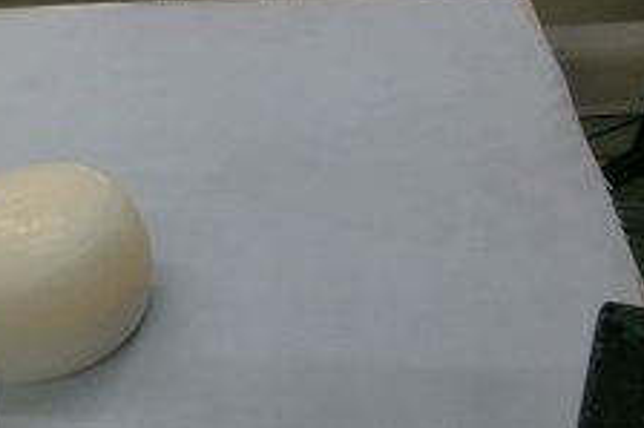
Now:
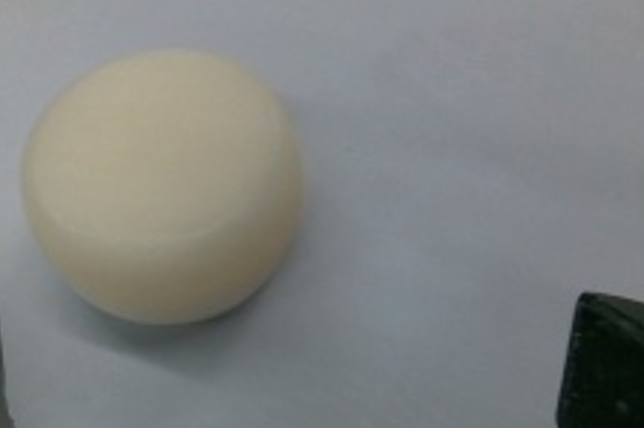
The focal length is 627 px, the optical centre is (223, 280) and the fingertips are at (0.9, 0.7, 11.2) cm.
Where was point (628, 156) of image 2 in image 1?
[417, 206]
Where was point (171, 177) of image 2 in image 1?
[29, 229]
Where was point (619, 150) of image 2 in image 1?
[409, 203]
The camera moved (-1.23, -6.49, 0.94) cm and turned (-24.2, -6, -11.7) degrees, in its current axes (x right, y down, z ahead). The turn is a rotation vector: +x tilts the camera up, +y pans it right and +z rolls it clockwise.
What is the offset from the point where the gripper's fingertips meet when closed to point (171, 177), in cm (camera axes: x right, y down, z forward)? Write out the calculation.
Same point in image 1: (29, 229)
Lens distortion: small
Corrected for the turn = (29, 229) rotated by (24.2, 6, 11.7) degrees = (122, -97)
Disparity in y = -97 - 177 = -274 px
Pixels from centre = -97 - 280 = -377 px
Depth = (focal length × move down - pixels from centre × move ahead) / disparity = (627 × (-6.49) - (-377) × 0.94) / (-274) = (-4069.23 - (-354.38)) / (-274) = -3714.85 / (-274) = 13.6 cm
Right of the camera = (x - centre x) × depth / focal length = (171 - 223) × 13.6 / 627 = -1.1 cm
Down from the camera = (y - centre y) × depth / focal length = (177 - 280) × 13.6 / 627 = -2.2 cm
Offset = (right, down, depth) - fingertips = (-1.1, -2.2, 13.6) - (0.9, 0.7, 11.2) = (-2.0, -2.9, 2.4) cm
Between the fingers? no
